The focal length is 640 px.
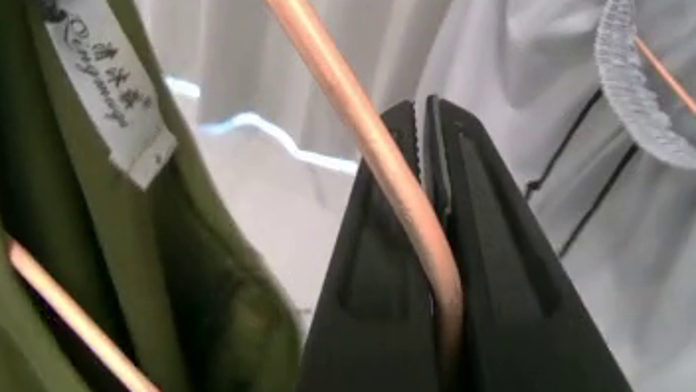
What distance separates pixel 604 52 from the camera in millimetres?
402

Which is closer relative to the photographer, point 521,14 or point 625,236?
point 625,236

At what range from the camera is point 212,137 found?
5.084 feet

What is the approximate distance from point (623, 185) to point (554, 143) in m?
0.090

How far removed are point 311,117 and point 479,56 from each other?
0.943 m

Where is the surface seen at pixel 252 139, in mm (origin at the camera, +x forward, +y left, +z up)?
(1580, 234, 142)

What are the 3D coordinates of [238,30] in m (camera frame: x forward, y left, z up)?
(1.397, 0.241, 0.365)

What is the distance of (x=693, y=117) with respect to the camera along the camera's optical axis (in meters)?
0.422

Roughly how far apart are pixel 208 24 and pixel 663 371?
1.220 m

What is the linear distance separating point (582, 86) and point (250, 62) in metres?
1.098

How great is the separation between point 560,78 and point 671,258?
17.3cm

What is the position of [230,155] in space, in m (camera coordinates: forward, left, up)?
(1.529, 0.277, 0.099)

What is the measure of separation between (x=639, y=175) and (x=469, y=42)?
22.3cm

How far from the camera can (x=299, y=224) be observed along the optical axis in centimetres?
143.4

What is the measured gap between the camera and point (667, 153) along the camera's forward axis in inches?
14.22

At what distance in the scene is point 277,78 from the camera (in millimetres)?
1471

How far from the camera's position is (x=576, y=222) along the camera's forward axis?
0.471m

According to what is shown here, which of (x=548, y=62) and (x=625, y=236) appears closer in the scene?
(x=625, y=236)

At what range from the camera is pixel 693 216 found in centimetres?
37.3

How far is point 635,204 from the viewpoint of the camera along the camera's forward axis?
1.374ft
